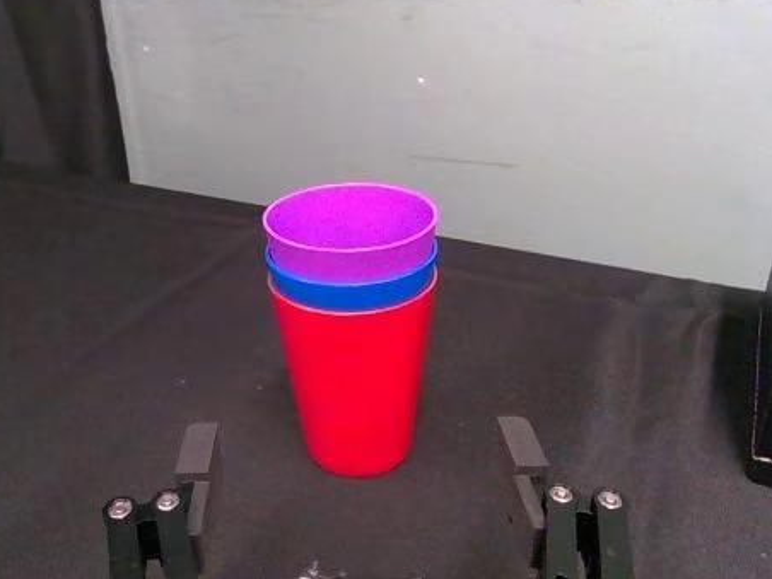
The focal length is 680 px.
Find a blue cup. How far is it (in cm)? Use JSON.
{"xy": [304, 292], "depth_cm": 22.9}
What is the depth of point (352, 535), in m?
0.243
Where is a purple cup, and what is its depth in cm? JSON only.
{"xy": [347, 233], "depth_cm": 27.5}
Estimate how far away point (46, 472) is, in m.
0.280
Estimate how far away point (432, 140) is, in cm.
75.9
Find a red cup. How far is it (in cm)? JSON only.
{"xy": [354, 362], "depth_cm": 23.6}
